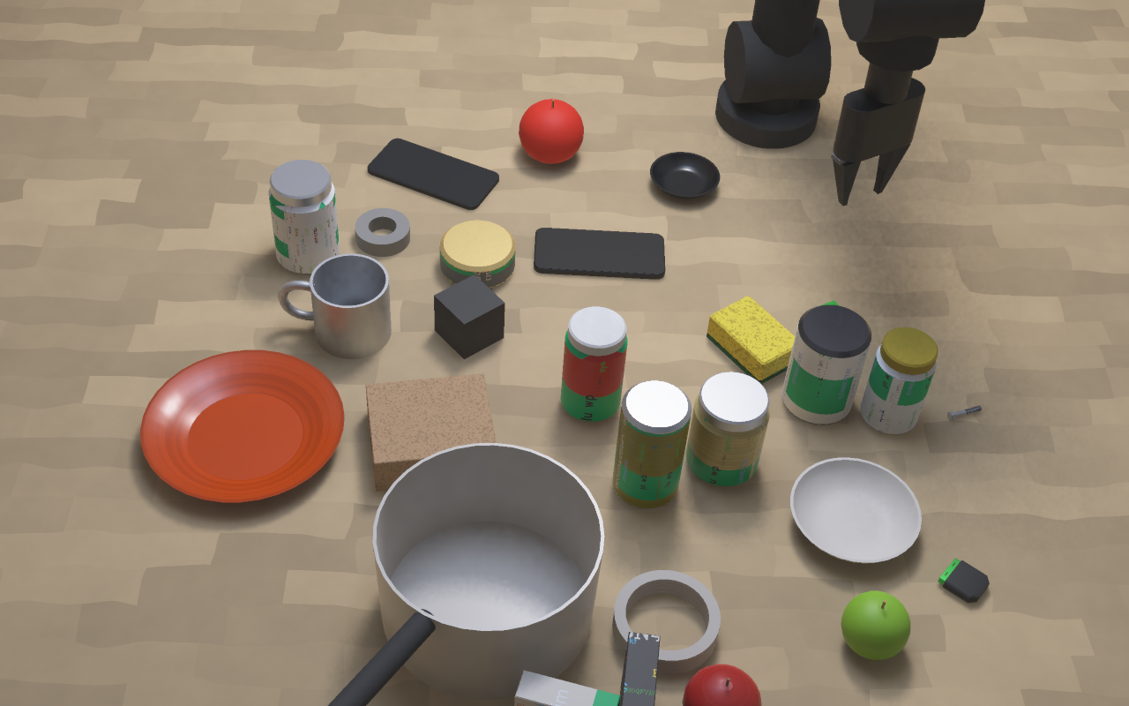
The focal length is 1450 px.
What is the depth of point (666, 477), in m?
1.39
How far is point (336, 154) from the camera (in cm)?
176.9
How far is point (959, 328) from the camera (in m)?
1.62
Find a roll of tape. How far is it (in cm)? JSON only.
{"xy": [679, 589], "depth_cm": 134.3}
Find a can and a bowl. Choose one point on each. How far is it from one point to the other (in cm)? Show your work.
Can: at (477, 252), depth ≈ 161.0 cm
Bowl: at (856, 510), depth ≈ 142.7 cm
Difference in the image plane ≈ 46.8 cm
Depth difference = 161.0 − 142.7 = 18.3 cm
Total distance = √(difference in the image plane² + depth difference²) = √(46.8² + 18.3²) = 50.3 cm
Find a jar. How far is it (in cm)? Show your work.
Position in the image: (899, 380)
Edge pixels: (882, 431), (916, 329)
Apparent size = √((916 − 882)² + (431 − 329)²) = 108 px
True size ≈ 11.4 cm
Depth = focal length × true size / apparent size = 1450 × 11.4 / 108 = 153.1 cm
